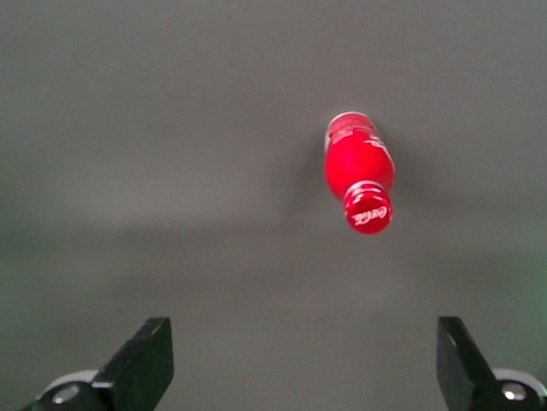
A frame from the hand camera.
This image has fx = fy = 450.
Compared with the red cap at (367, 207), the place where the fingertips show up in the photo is lower.
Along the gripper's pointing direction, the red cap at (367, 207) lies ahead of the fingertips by 11.0cm.
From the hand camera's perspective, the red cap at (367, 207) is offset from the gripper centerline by 1.8cm up.
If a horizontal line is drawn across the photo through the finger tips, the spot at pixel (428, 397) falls below it.
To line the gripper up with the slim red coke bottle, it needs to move 3.0cm right.
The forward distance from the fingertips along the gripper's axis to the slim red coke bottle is 14.9cm.
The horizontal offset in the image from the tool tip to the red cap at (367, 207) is 3.2cm right.
